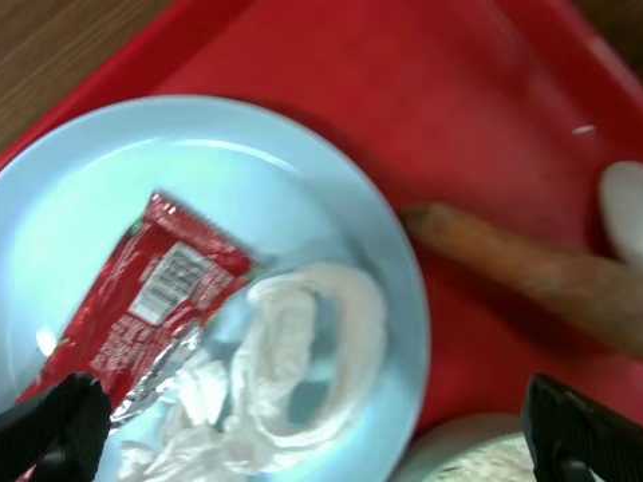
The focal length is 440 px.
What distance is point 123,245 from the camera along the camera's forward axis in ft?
0.565

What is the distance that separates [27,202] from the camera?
17.3 centimetres

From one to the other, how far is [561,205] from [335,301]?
0.107 meters

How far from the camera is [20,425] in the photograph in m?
0.069

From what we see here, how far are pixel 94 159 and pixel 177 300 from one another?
6.7 cm

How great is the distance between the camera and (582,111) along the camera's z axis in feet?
0.616

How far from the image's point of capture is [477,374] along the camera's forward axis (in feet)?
0.613

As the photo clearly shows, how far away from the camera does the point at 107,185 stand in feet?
0.583

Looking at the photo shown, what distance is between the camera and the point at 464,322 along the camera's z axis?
0.187 meters

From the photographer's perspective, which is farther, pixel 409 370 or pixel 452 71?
pixel 452 71

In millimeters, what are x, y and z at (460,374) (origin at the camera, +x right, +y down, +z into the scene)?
(59, 57, 187)

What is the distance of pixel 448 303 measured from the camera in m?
0.186

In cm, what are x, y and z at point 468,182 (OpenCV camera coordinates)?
(6.3, -2.5, 18.7)

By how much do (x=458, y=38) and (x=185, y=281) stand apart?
15.4 cm

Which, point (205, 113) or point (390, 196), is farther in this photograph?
point (390, 196)

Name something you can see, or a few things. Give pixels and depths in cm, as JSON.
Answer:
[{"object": "pale blue plate", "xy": [87, 174], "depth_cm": 17.7}, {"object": "red-and-white sachet wrapper", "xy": [154, 301], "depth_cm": 16.9}, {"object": "crumpled white tissue", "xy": [287, 350], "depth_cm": 18.0}, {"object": "orange-brown stick", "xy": [569, 280], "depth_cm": 16.1}]

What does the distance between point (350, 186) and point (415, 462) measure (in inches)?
4.42
